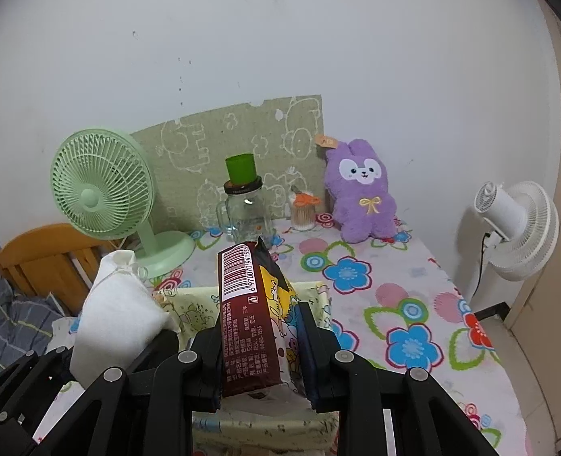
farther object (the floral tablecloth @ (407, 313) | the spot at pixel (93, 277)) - the spot at pixel (93, 277)
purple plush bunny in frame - yes
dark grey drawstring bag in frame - no
